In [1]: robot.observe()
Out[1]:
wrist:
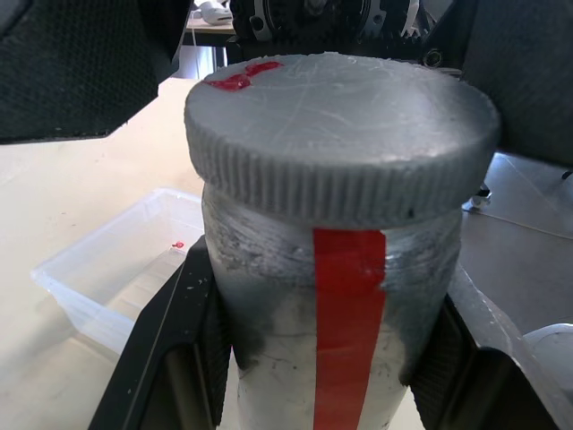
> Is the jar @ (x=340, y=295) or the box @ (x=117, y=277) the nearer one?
jar
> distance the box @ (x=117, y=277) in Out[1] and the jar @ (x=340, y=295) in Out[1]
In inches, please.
8.7
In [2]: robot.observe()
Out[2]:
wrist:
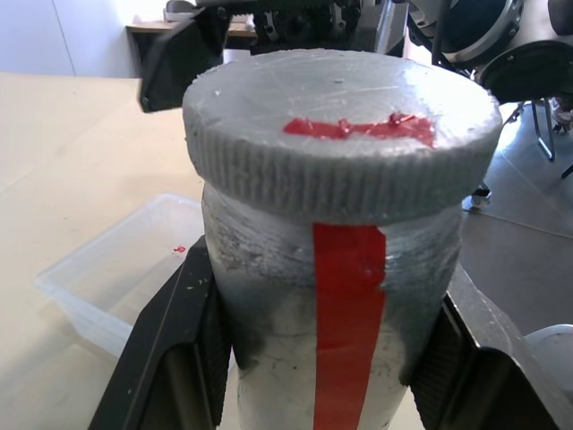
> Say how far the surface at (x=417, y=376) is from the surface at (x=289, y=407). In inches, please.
1.1
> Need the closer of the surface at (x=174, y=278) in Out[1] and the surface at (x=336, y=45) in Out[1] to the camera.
surface at (x=174, y=278) in Out[1]
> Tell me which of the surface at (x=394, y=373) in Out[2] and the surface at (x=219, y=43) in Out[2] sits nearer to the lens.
surface at (x=394, y=373) in Out[2]
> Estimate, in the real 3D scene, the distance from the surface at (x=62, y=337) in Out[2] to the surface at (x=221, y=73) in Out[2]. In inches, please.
8.3
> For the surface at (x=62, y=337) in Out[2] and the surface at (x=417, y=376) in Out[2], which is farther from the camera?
surface at (x=62, y=337) in Out[2]
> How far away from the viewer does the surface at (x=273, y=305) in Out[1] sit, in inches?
2.3
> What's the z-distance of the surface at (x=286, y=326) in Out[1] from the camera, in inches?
2.4
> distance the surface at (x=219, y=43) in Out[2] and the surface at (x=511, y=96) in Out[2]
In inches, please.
9.3
